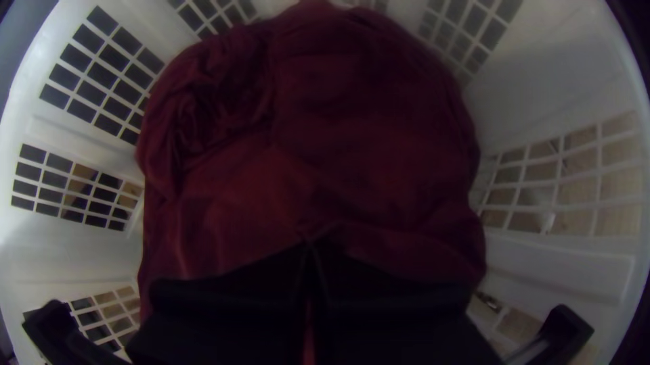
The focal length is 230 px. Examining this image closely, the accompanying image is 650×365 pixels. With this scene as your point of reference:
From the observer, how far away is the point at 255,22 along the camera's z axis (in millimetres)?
251

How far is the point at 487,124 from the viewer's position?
190mm

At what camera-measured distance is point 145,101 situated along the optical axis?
21.0 centimetres

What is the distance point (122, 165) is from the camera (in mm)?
222

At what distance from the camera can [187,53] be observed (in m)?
0.199

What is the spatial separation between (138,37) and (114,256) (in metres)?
0.273

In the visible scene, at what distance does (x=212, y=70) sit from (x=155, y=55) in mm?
80

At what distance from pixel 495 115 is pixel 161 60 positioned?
1.202 feet

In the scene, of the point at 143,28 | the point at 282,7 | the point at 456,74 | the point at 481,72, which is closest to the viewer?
the point at 143,28

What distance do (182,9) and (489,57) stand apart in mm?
323

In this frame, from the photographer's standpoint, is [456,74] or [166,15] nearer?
[166,15]

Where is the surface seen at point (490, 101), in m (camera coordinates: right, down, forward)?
(0.191, -0.090, 0.178)

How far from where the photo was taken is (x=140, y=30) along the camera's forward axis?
0.149 meters

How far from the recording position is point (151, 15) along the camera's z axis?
0.482 feet

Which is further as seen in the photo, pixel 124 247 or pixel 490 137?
pixel 124 247

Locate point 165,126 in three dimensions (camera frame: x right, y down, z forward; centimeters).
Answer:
(-13.7, -5.9, 19.0)

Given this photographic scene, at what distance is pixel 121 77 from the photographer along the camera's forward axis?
0.166 metres

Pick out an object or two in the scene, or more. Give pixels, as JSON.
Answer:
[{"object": "maroon t-shirt", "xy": [317, 149]}]
